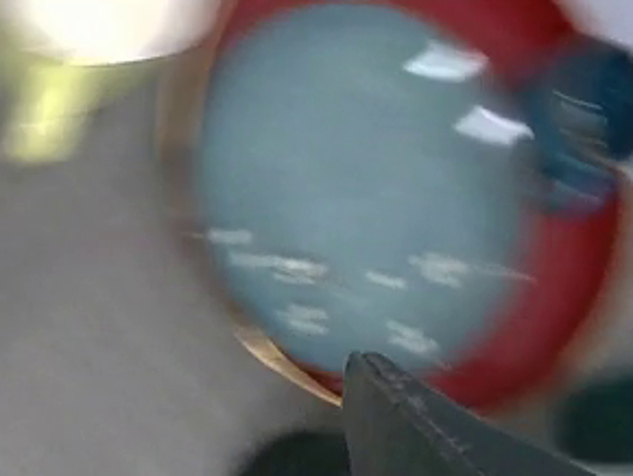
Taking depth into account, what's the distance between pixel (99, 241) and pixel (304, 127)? 13.1 centimeters
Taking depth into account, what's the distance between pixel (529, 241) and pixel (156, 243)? 24.2 centimeters
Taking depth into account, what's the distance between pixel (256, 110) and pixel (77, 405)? 18.3 centimeters
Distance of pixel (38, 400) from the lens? 41.1 centimeters
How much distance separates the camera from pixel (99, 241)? 43.7 centimeters
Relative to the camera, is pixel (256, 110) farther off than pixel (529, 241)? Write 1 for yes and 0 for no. 0
